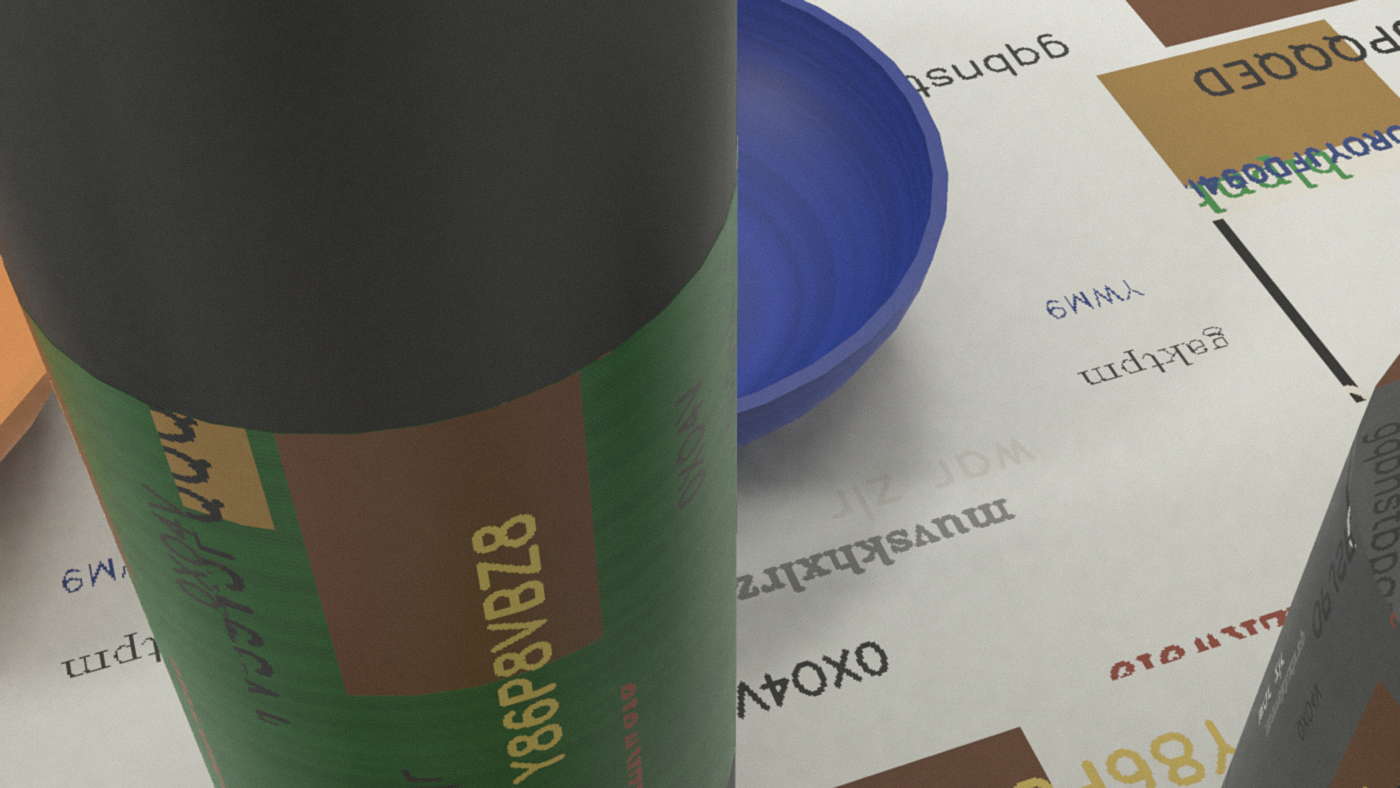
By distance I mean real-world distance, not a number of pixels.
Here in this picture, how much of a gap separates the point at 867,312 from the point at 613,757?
0.505ft

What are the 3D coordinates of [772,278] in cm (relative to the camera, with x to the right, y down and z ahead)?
(1.5, -2.4, 38.9)

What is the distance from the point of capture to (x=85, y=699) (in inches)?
12.89

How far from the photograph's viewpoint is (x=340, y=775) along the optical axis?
0.22 metres

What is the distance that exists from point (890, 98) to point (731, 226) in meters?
0.19

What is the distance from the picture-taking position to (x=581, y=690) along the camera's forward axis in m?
0.21

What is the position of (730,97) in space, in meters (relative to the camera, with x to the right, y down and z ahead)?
(0.003, -0.028, 0.179)

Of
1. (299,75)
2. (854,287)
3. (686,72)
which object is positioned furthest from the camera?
(854,287)

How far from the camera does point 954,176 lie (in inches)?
16.37

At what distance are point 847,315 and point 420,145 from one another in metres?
0.23

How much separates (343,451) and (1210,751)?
0.20 metres

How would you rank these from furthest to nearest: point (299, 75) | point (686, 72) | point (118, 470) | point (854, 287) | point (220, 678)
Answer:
point (854, 287) > point (220, 678) > point (118, 470) > point (686, 72) > point (299, 75)

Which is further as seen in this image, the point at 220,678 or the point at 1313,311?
the point at 1313,311

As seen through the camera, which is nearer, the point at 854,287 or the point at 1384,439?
the point at 1384,439

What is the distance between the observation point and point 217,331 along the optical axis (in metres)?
0.16

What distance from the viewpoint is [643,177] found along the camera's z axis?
0.17 m

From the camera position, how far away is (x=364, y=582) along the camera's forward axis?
18.6 cm

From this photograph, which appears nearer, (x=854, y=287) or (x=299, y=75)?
(x=299, y=75)

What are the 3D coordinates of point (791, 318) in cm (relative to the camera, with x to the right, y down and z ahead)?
(1.9, -1.5, 37.9)

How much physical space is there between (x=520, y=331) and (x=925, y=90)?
28.6cm

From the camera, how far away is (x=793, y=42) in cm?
39.7

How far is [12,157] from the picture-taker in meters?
0.15

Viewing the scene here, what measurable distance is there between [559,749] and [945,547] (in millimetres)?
145
